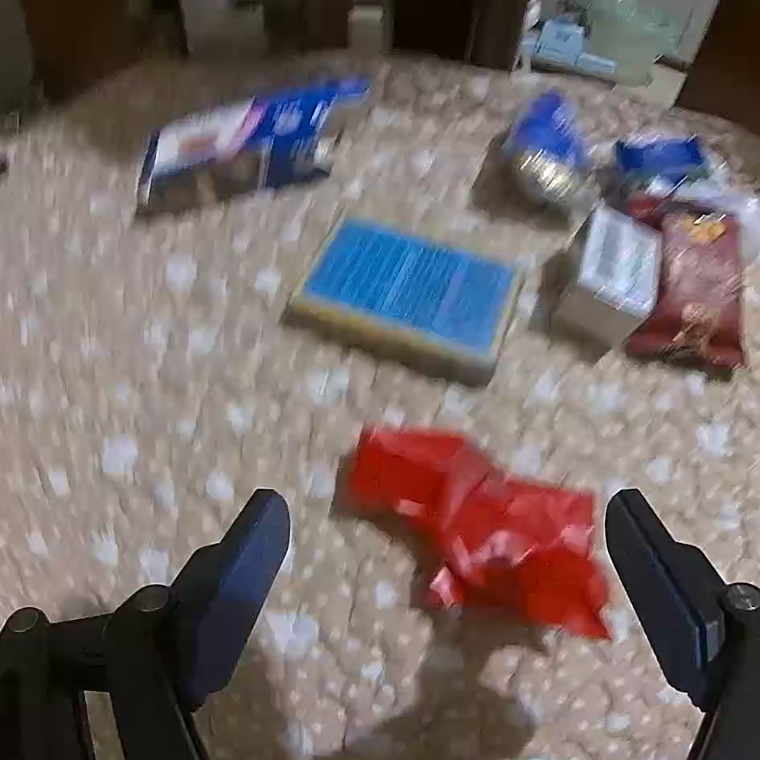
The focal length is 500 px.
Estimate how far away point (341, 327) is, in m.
0.193
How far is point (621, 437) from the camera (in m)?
0.196
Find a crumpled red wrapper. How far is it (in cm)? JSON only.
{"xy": [478, 536], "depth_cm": 15.1}
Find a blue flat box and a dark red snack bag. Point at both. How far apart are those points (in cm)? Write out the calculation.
Blue flat box: at (405, 285), depth ≈ 19.6 cm
Dark red snack bag: at (696, 279), depth ≈ 20.8 cm
Offset in the image plane ≈ 13.3 cm
Depth offset = 20.8 - 19.6 = 1.2 cm
Straight-line distance = √(offset in the image plane² + depth offset²) = √(13.3² + 1.2²) = 13.4 cm
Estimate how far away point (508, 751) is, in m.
0.131
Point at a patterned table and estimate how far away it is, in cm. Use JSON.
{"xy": [50, 392], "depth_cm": 17.5}
